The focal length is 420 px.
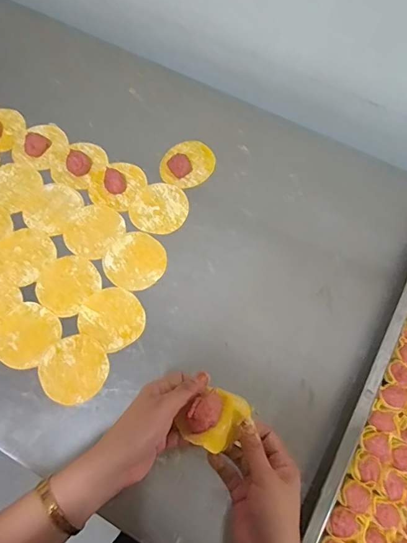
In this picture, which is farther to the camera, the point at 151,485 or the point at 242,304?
the point at 242,304

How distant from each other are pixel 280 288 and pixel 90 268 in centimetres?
25.8

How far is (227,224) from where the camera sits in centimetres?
60.1

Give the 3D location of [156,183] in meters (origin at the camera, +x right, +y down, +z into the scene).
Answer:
(-0.070, -0.130, 0.619)

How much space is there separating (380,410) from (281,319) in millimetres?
153

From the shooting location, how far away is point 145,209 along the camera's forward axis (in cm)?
60.4

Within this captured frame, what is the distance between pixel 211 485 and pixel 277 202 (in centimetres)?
38.4

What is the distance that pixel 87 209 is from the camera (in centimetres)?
60.1

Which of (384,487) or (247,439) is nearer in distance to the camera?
(247,439)

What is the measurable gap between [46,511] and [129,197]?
16.11 inches

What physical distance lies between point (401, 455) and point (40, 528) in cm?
37.1

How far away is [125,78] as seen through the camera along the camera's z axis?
68.9 centimetres

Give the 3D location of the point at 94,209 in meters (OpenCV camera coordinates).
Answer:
(-0.157, -0.090, 0.602)

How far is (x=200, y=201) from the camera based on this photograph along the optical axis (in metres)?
0.612

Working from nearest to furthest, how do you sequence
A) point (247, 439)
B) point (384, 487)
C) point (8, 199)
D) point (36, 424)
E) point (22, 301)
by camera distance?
point (247, 439) → point (384, 487) → point (36, 424) → point (22, 301) → point (8, 199)

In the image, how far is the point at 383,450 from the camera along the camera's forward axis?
464 millimetres

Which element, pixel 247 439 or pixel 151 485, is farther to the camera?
pixel 151 485

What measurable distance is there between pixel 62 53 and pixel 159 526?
27.91 inches

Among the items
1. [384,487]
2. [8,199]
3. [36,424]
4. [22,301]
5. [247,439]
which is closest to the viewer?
[247,439]

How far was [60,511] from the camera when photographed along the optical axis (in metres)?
0.335

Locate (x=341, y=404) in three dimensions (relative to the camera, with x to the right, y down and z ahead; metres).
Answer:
(0.170, 0.163, 0.517)

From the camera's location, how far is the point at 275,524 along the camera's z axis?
346 mm

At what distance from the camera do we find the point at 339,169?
645 mm
